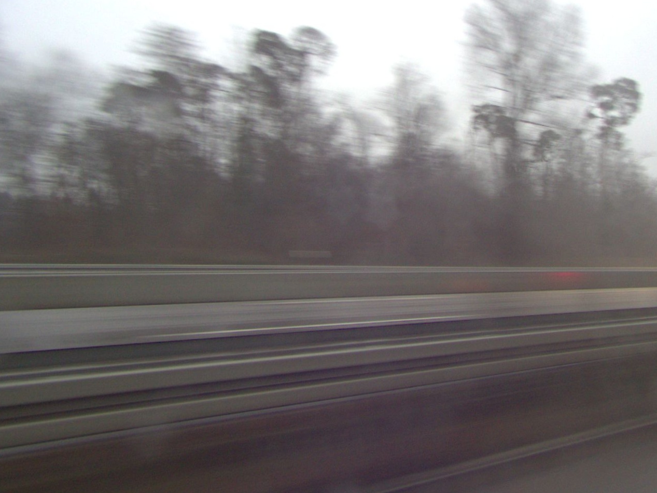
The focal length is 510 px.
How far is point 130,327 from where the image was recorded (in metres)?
3.19

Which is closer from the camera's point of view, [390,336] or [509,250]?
[390,336]

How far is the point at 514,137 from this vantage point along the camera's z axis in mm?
42312

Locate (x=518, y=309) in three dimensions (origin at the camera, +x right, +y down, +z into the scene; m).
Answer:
(2.04, 0.64, 5.28)

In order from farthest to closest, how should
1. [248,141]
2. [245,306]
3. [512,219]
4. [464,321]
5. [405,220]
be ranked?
[248,141] → [512,219] → [405,220] → [464,321] → [245,306]

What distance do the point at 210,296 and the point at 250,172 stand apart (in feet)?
159

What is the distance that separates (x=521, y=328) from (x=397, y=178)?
36001mm

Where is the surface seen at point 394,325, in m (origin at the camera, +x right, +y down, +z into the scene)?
(0.60, 0.69, 4.59)

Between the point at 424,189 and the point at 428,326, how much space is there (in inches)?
1273

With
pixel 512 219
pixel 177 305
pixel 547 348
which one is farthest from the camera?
pixel 512 219

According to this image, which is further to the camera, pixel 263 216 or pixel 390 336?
pixel 263 216

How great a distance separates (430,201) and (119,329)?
32.6m

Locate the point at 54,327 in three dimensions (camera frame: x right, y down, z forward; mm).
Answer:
(-1523, 435, 3036)

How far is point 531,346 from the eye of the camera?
432cm

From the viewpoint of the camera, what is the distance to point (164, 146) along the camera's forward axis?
32.7 m

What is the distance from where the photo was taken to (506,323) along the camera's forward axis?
16.2ft

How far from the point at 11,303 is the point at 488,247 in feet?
121

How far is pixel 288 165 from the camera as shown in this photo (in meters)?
44.9

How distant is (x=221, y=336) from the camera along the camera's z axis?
12.9ft

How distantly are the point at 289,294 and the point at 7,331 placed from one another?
162 centimetres

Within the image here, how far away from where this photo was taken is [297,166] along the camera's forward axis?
42.7m

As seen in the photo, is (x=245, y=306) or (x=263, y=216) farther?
(x=263, y=216)

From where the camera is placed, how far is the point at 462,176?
116 feet
